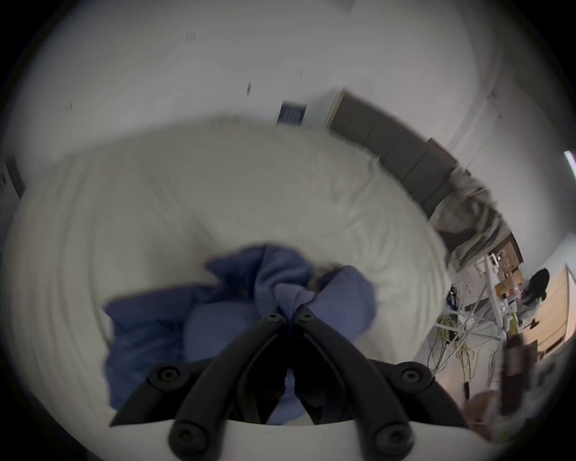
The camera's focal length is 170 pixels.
How far is the surface at (412, 342) from me, looking through this camera, in centimetres? Digits only.
Answer: 29.0
The surface at (434, 293) — depth, in centimetres? Digits only.
Answer: 40.0
How far off is the surface at (331, 222) from whoever took this picture, in centimetres? Digits only.
Answer: 42.6
Distance from the surface at (354, 274) to the surface at (321, 168), in centimetres? Digits only.
Answer: 43.3
Roughly how far is the surface at (434, 293) from the surface at (331, 222) in the actual scene, in centimetres? Digits only.
Answer: 42.9
Looking at this photo, is the surface at (334, 232) farther from the camera than the surface at (354, 274)? Write 1 for yes and 0 for no.
Answer: 1
How far back from the lens is the surface at (321, 168), in centimetres? Digits only.
Answer: 57.9
Give me the direct distance from the surface at (204, 282) to the surface at (334, 232). Answer in centimetres. Digits only.
Answer: 30.7
